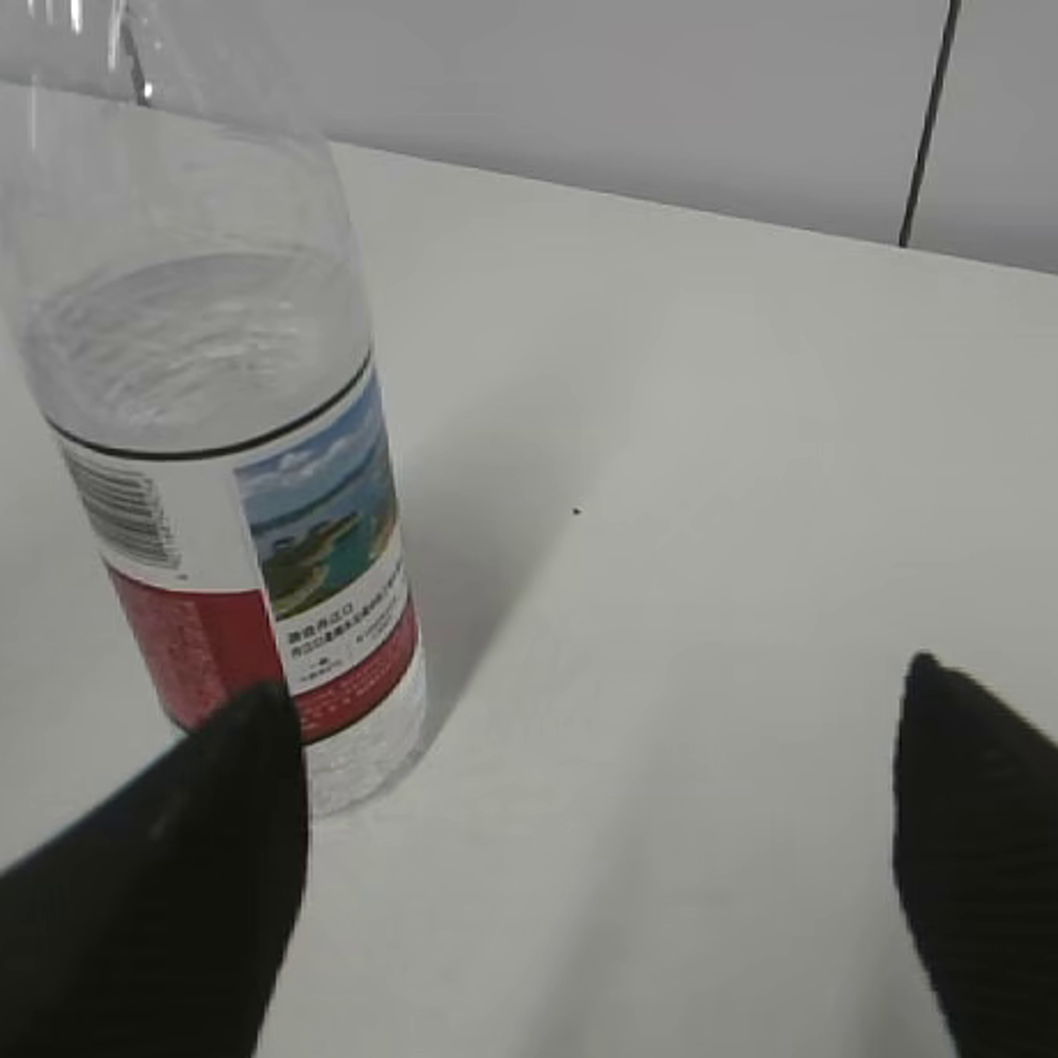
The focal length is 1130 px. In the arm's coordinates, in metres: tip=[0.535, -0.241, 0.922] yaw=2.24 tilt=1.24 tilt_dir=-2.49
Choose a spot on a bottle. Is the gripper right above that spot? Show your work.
Bottle: pixel (217, 412)
Going straight down, the gripper lands: below the image
Offset right in the image ≈ -0.068 m
Offset up in the image ≈ 0.097 m
Image right, in the arm's axes = (cos(yaw), sin(yaw)) = (cos(2.24), sin(2.24)) = (-0.620, 0.784)
Image up, in the arm's axes = (-sin(yaw), cos(yaw)) = (-0.784, -0.620)
Move = offset right * image right + offset up * image up = -0.068 * (-0.620, 0.784) + 0.097 * (-0.784, -0.620) = (-0.034, -0.113) m
New position = tip + move = (0.535, -0.241) + (-0.034, -0.113) = (0.501, -0.354) m
Length of the move = sqrt((-0.034)^2 + (-0.113)^2) = 0.118 m
Lined up (within 0.02 m)? 0.118 >= 0.02, so no
